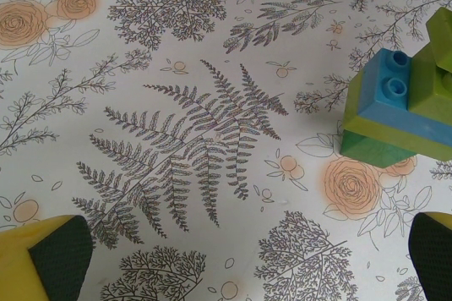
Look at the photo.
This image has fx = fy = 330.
Query: How far is the lime green lego brick at pixel (x=443, y=97) in front of your fingers, counting only the direction they point? Tell me briefly.
Result: That'd be 0.054 m.
Query: How far are the fingers' ends from the blue brick at pixel (x=385, y=80)? Tell me briefly.
Result: Something like 0.103 m.
Query: Side offset from my fingertips to the lime green lego brick at pixel (x=443, y=97)? Tell me briefly.
Result: Something like 0.081 m right.
Query: As seen by the hand camera, should the hand move up or down to line up on the lime green lego brick at pixel (x=443, y=97)? Tell me briefly.
Result: Up, as the camera sees it.
